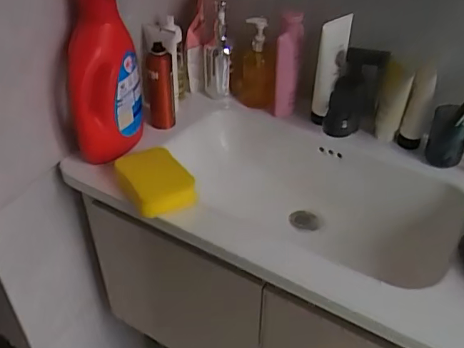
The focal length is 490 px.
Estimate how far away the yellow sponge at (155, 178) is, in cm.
78.6
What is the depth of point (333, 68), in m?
0.88
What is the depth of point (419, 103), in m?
0.86
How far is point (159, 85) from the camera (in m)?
0.88
